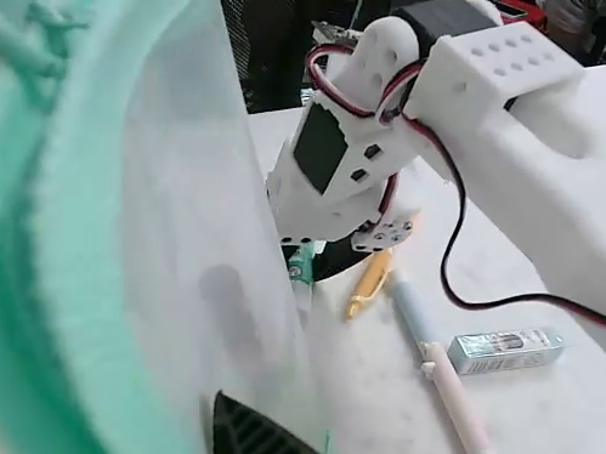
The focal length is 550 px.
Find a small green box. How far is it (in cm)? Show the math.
Location: (505, 351)
Endpoints: (450, 356), (563, 344)
Span in the image = sqrt((563 - 450)^2 + (356 - 344)^2) = 114 px
True span: about 6.1 cm
Depth = focal length * true span / span in the image = 550 * 6.1 / 114 = 29.4 cm
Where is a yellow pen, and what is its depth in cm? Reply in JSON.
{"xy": [368, 281], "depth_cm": 34.0}
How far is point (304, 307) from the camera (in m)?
0.314
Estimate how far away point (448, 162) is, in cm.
18.3
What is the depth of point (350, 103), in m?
0.208
